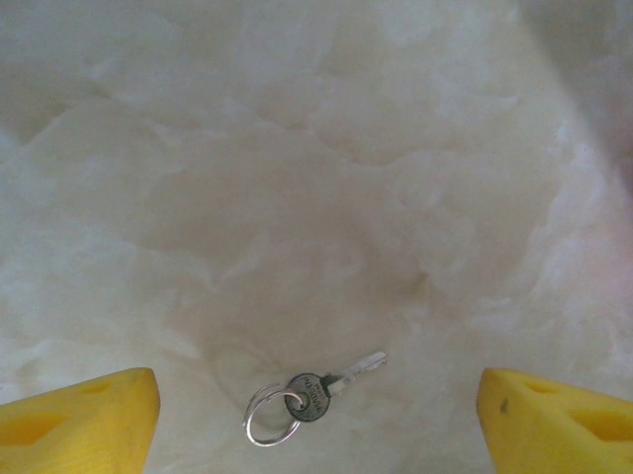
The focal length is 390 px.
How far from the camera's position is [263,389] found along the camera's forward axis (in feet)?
0.448

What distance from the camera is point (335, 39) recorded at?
14.1cm

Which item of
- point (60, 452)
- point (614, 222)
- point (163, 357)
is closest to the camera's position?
point (60, 452)

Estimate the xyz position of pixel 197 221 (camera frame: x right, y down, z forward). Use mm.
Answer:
(-41, -7, 134)

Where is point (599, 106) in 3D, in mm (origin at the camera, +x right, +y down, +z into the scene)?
(114, -54, 155)

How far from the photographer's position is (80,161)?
5.09 inches

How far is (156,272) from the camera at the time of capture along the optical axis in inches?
5.21

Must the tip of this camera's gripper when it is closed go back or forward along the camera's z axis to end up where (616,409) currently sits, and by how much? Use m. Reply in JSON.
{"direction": "back", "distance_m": 0.022}

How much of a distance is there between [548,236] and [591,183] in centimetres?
2.9

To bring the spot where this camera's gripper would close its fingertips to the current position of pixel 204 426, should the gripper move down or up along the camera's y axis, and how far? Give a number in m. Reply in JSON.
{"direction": "down", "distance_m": 0.029}

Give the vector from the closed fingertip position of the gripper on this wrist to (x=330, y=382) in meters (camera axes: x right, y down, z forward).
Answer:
(0.004, 0.016, 0.046)

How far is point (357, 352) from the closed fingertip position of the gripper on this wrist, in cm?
5.0

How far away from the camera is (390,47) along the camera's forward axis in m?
0.144

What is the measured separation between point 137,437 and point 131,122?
0.099m

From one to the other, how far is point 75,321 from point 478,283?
0.470ft

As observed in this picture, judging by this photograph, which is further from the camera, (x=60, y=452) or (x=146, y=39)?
(x=146, y=39)

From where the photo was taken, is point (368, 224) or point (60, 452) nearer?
point (60, 452)

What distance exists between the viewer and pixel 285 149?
0.454ft

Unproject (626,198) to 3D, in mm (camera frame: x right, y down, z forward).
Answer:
(125, -17, 156)

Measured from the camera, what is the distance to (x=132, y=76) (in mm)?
132

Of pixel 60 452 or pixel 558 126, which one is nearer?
pixel 60 452

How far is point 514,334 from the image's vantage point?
0.149 m

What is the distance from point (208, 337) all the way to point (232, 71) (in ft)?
0.306

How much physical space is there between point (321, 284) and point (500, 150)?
0.086 m

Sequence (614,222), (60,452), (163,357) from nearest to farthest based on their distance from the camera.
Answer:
(60,452), (163,357), (614,222)

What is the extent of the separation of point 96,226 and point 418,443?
0.139 meters

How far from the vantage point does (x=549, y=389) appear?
7.8 cm
